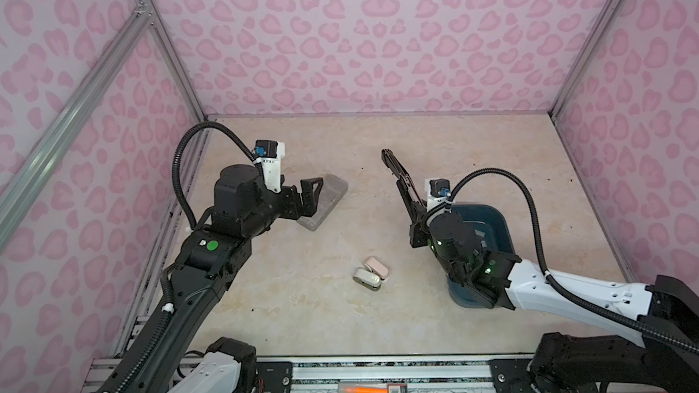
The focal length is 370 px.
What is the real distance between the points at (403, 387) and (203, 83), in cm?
98.7
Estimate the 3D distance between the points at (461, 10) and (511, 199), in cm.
53.4
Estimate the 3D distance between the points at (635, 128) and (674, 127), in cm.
11.2
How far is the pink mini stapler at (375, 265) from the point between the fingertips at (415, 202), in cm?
18.9
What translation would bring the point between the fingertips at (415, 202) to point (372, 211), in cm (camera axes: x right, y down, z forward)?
-9.0, 5.2, 18.2
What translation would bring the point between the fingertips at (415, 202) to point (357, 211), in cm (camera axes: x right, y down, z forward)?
-12.9, 5.2, 18.7
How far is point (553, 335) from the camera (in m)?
0.68
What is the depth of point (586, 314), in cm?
49.8
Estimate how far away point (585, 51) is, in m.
1.07
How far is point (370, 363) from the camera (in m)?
0.78
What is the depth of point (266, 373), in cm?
75.7
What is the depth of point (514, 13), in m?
1.01
